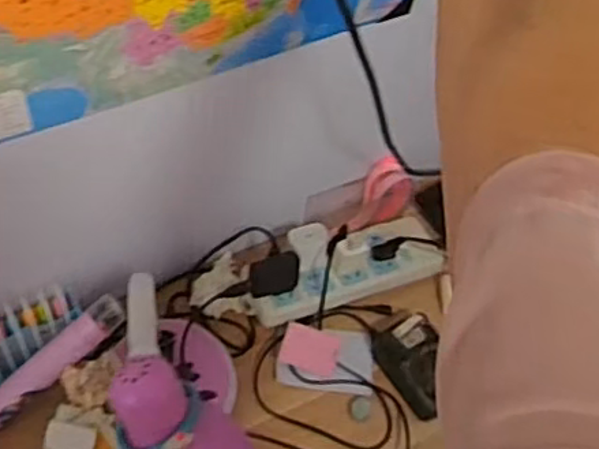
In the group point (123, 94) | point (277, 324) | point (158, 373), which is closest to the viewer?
point (158, 373)

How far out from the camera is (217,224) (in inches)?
34.74

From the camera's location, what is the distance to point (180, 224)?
0.866m

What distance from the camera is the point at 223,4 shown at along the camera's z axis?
0.605 m

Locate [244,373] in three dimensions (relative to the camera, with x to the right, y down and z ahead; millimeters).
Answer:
(-63, 164, 852)

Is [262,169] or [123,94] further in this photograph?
[262,169]

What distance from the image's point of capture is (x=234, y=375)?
33.04 inches

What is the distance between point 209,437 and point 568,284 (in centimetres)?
43.6

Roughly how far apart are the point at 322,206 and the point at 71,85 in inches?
15.02

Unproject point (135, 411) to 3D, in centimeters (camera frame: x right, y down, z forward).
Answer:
(-12.1, 13.7, 55.8)

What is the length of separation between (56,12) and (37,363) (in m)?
0.398

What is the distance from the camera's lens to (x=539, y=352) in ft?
0.774

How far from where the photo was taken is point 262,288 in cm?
85.5

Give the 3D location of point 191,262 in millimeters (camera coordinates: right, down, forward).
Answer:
(-128, 44, 889)

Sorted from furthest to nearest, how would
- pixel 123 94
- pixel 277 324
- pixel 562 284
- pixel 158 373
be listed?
pixel 277 324
pixel 123 94
pixel 158 373
pixel 562 284

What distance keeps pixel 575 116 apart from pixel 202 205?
63.6 centimetres

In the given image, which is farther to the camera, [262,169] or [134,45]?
[262,169]

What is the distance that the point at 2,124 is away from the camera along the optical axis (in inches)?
22.99

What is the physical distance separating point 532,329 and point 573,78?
3.32 inches

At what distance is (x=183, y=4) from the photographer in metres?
0.581

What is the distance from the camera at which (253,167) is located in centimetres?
85.9

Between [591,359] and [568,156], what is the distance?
0.063 m
